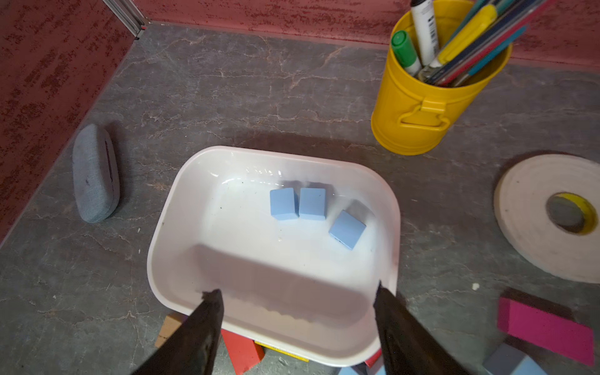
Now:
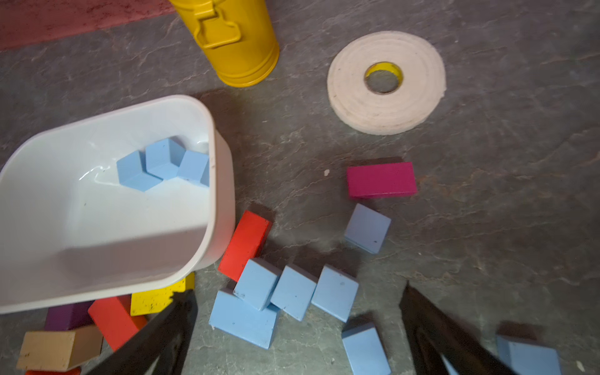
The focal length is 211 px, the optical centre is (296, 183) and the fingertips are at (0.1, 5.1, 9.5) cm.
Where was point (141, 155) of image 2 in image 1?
[295, 195]
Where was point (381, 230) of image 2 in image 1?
out of view
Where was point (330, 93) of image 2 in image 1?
[501, 204]
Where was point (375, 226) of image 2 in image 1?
out of view
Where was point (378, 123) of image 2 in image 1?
[555, 263]
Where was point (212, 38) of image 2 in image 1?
[411, 120]
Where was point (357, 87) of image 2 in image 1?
[537, 211]
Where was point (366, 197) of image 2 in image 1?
[523, 340]
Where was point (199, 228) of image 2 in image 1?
[332, 285]
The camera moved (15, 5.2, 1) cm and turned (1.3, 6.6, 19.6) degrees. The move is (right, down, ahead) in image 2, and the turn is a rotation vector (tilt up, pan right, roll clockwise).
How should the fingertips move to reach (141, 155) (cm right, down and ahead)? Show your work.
In image 1: (295, 195)
Lens distortion: small
Corrected for the turn = (295, 195) rotated by (-1.3, -6.6, -19.6) degrees = (276, 204)
Shift in x = 276 - 141 = 135 px
Pixels from centre = 276 - 296 = -20 px
Depth = (focal length * move right - pixels from centre * move ahead) / shift = (211 * 15 - (-20) * 1) / 135 = (3165 - (-20)) / 135 = 3185 / 135 = 23.6 cm
Right of the camera = (x - centre x) * depth / focal length = (141 - 296) * 23.6 / 211 = -17.3 cm
Down from the camera = (y - centre y) * depth / focal length = (155 - 183) * 23.6 / 211 = -3.1 cm
Offset = (right, down, depth) - fingertips = (-17.3, -3.1, 23.6) - (0.1, 5.1, 9.5) = (-17.4, -8.2, 14.1) cm
Between the fingers? no
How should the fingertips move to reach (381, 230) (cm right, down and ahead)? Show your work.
In image 1: out of view, so can't triangulate
Depth ~ 17.5 cm
Right of the camera ~ 7.1 cm
Down from the camera ~ 3.6 cm
Offset = (right, down, depth) - fingertips = (7.1, 3.6, 17.5) - (0.1, 5.1, 9.5) = (7.0, -1.5, 8.0) cm
Between the fingers? no
